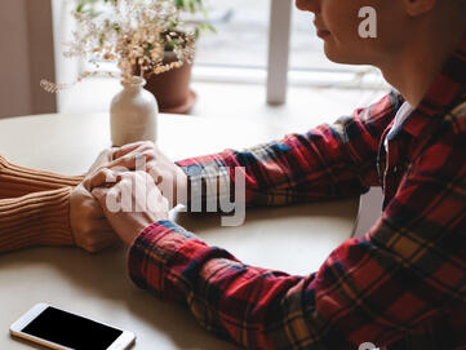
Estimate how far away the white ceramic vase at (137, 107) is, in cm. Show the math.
Edges: (134, 76), (134, 142)
Physical size ≈ 13.6 cm
Size in the image = 142 - 76 = 66 px
Focal length ≈ 730 px
Distance = focal length * physical size / size in the image = 730 * 13.6 / 66 = 150.4 cm
